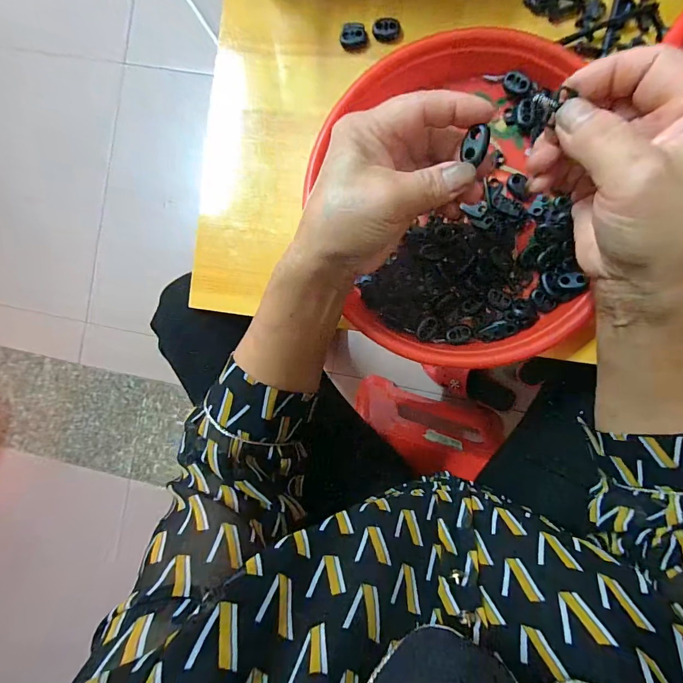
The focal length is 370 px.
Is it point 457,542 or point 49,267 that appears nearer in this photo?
point 457,542

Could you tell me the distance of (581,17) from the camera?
0.887 ft

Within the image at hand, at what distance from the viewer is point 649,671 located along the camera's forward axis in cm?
15.1

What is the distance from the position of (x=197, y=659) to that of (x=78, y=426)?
0.988m

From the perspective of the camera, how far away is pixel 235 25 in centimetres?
32.8

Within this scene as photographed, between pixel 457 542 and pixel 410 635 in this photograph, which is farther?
pixel 457 542

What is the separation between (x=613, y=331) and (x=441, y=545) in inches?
6.90

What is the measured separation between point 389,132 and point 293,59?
0.231 meters

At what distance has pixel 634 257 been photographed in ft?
0.543

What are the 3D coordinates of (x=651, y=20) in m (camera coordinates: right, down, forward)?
(0.228, -0.235, 0.261)

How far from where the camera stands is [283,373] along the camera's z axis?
26.2 cm

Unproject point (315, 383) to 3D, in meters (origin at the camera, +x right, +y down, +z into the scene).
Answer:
(-0.019, 0.033, 0.288)

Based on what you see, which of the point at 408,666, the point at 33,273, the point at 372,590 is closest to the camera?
the point at 408,666

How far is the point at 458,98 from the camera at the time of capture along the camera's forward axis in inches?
7.49

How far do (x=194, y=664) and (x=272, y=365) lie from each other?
0.158m

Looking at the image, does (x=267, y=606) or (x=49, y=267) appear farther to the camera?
(x=49, y=267)

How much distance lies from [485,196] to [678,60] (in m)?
0.132

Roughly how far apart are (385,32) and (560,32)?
0.437ft

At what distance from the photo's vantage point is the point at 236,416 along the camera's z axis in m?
0.270

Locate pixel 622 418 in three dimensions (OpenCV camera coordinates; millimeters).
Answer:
(195, 54, 243)

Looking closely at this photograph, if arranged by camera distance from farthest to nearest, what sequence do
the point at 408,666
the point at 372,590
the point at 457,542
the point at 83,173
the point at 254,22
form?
the point at 83,173 > the point at 254,22 > the point at 457,542 > the point at 372,590 > the point at 408,666

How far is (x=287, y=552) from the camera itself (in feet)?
0.714

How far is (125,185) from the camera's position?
101.5 centimetres
